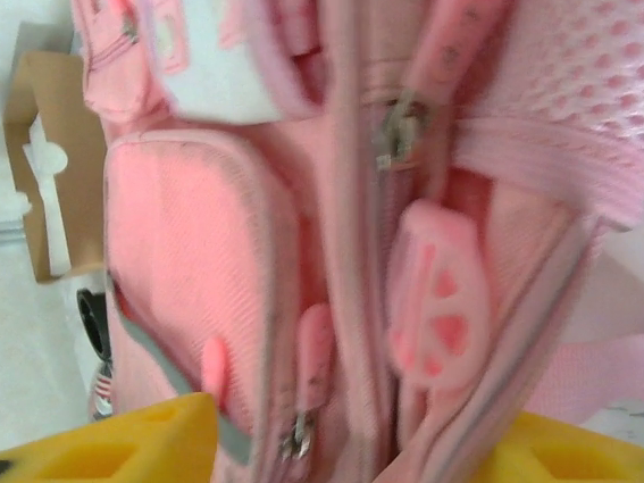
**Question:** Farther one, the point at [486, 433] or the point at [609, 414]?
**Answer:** the point at [609, 414]

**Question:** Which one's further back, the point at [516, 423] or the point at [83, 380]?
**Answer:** the point at [83, 380]

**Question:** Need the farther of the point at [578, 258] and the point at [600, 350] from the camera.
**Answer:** the point at [600, 350]

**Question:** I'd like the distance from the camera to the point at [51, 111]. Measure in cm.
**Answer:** 42.2 cm

